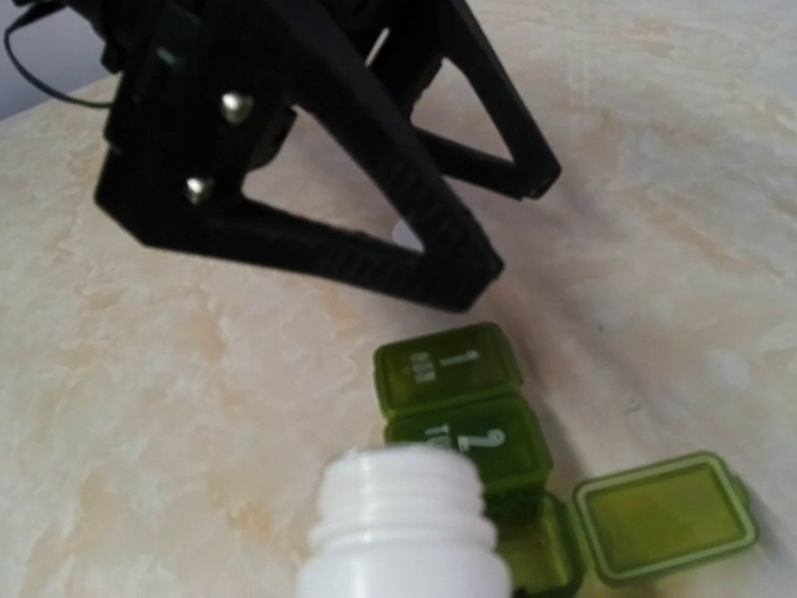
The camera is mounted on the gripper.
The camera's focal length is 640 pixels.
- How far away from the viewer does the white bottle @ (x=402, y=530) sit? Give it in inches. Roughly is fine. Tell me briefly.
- The white bottle @ (x=402, y=530) sits about 3 inches away.
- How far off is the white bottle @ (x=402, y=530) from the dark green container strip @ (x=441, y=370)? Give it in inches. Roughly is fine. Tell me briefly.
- 4 inches or so.
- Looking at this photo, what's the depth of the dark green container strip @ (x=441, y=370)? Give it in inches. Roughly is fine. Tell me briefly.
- Roughly 7 inches from the viewpoint.
